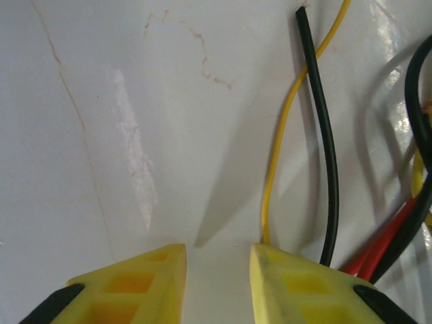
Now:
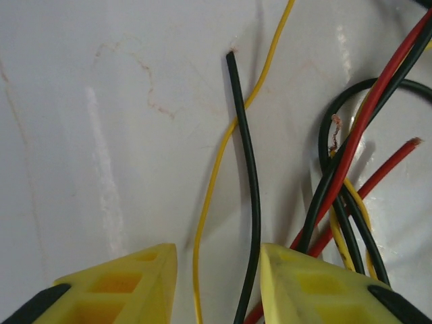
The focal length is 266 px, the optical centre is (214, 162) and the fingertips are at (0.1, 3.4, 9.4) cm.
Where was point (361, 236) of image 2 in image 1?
out of view
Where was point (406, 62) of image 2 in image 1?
out of view
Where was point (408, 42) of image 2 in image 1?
out of view
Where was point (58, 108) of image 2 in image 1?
[110, 86]
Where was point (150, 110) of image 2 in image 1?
[204, 81]
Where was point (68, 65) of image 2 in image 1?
[117, 40]
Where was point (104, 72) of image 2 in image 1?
[154, 44]
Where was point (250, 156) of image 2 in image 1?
[327, 128]
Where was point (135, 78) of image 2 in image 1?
[187, 48]
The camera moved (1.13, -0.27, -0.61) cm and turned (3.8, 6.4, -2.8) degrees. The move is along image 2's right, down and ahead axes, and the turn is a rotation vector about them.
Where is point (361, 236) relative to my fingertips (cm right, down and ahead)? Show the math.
Same point in image 1: out of view, so can't triangulate
Depth ≈ 9.1 cm
Right of the camera = (x - centre x) · depth / focal length = (361 - 214) · 9.1 / 266 = 5.0 cm
Down from the camera = (y - centre y) · depth / focal length = (236 - 162) · 9.1 / 266 = 2.5 cm
Offset = (right, down, depth) - fingertips = (5.0, 2.5, 9.1) - (0.1, 3.4, 9.4) = (4.9, -0.9, -0.3) cm
Between the fingers? maybe
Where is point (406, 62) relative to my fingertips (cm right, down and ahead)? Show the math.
Same point in image 1: out of view, so can't triangulate
Depth ≈ 8.9 cm
Right of the camera = (x - centre x) · depth / focal length = (406 - 214) · 8.9 / 266 = 6.4 cm
Down from the camera = (y - centre y) · depth / focal length = (62 - 162) · 8.9 / 266 = -3.3 cm
Offset = (right, down, depth) - fingertips = (6.4, -3.3, 8.9) - (0.1, 3.4, 9.4) = (6.3, -6.7, -0.5) cm
Between the fingers? no
